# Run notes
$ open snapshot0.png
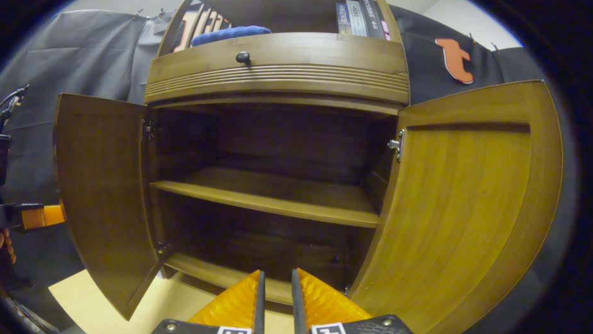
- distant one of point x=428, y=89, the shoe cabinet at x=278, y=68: point x=428, y=89
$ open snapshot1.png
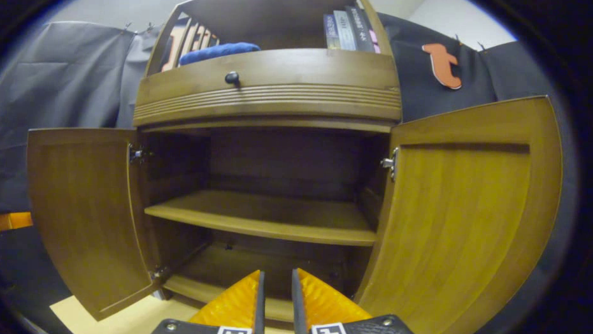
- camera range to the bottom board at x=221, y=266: 21.3 inches
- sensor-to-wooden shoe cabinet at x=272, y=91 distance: 11.9 inches
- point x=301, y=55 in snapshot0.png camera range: 11.5 inches
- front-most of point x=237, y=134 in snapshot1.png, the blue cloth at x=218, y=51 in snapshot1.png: the blue cloth at x=218, y=51 in snapshot1.png
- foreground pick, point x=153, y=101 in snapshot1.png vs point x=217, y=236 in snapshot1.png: point x=153, y=101 in snapshot1.png
